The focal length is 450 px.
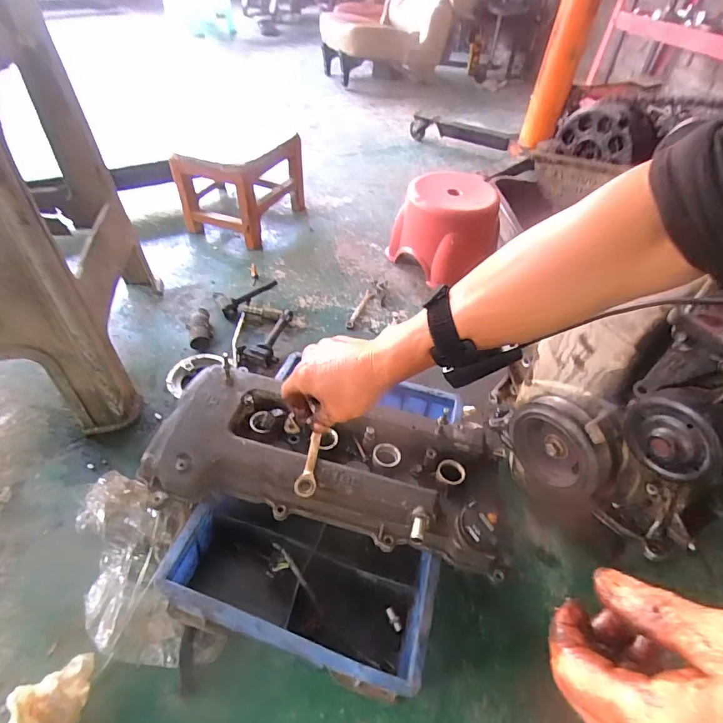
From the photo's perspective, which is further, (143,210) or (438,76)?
(438,76)

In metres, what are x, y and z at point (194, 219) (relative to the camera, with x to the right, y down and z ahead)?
(-0.445, -0.380, 1.191)

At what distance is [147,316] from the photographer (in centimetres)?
93.0

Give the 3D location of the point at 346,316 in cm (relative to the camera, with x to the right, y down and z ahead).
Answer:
(-3.5, -10.6, 106.0)

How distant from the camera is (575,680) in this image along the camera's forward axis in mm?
183

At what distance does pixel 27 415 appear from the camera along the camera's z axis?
2.594 ft

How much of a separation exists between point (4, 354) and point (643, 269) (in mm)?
788

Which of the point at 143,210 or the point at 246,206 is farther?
the point at 143,210

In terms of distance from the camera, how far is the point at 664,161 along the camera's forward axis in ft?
0.791

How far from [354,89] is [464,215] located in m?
1.513

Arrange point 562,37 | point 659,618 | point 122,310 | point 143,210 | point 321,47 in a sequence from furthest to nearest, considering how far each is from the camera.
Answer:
point 321,47
point 143,210
point 562,37
point 122,310
point 659,618

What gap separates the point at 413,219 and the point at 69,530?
896 mm

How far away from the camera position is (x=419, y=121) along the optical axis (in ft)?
5.642

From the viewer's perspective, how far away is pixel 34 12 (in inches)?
24.52

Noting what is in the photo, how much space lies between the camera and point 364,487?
1.826ft

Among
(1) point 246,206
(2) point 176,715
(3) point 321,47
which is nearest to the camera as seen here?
(2) point 176,715

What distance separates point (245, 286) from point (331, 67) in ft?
5.492

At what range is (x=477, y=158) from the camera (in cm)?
168.6

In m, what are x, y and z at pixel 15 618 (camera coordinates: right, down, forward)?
(-0.439, 0.327, 0.567)

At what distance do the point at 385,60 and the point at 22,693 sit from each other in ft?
8.205

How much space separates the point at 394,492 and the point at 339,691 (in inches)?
9.77

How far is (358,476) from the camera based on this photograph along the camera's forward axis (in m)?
0.558
